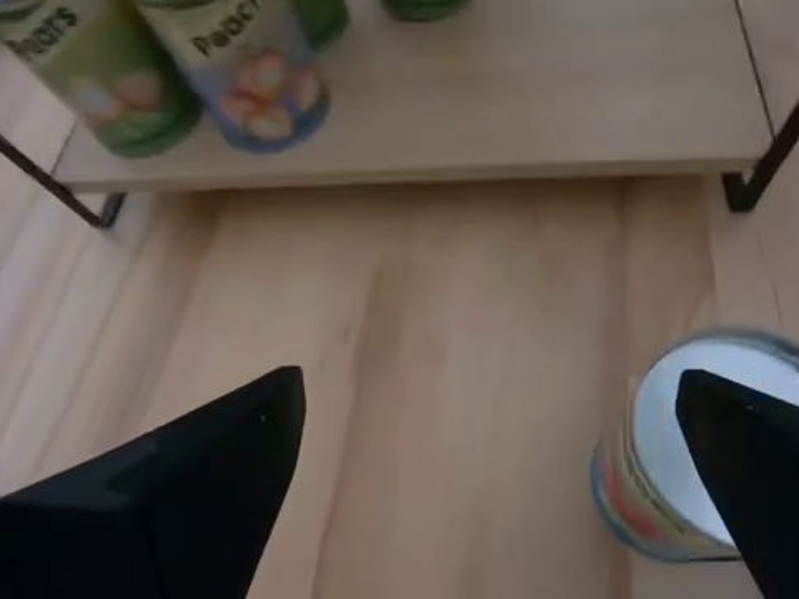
Input: To swap the places of the green can seen at (85, 42) and the table can seen at (237, 44), which way in the image must the green can seen at (85, 42) move, right or left?
Output: Right
Input: If the table can seen at (237, 44) and the green can seen at (85, 42) exchange spots in this image, where does the table can seen at (237, 44) sit relative to the green can seen at (85, 42), right or left?
Output: Left
